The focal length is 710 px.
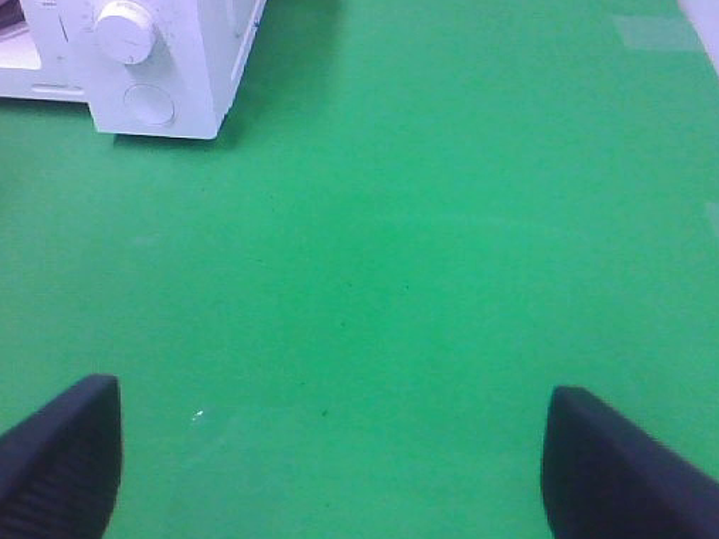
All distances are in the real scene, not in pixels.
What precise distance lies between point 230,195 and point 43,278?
0.136m

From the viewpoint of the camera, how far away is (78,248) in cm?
47.0

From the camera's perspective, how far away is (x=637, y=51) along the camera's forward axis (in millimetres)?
627

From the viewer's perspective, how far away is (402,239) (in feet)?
1.582

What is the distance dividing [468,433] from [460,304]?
3.46 inches

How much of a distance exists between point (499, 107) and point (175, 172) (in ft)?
0.865

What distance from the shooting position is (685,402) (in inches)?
16.09

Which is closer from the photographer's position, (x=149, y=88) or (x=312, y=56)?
(x=149, y=88)

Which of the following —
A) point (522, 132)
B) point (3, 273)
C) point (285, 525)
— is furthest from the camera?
point (522, 132)

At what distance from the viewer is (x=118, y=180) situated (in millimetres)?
513

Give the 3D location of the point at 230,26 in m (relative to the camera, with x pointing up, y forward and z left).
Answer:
(0.181, 0.521, 0.096)

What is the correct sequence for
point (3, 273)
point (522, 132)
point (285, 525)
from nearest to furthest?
point (285, 525) < point (3, 273) < point (522, 132)

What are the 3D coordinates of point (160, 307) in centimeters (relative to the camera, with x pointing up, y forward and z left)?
(-2.3, 44.2, 12.4)

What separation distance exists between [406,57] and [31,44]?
302mm

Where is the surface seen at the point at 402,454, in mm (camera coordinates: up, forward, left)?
(-99, 385, -23)

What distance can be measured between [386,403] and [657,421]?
0.149m

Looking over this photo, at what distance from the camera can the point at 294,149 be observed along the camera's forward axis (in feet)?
1.764

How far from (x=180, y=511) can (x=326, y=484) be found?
0.246 ft

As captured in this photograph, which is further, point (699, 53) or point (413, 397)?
point (699, 53)

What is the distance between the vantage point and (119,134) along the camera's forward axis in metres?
0.542

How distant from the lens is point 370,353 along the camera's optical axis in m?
0.424

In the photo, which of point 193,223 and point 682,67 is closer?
point 193,223

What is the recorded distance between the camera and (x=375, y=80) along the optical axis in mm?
597
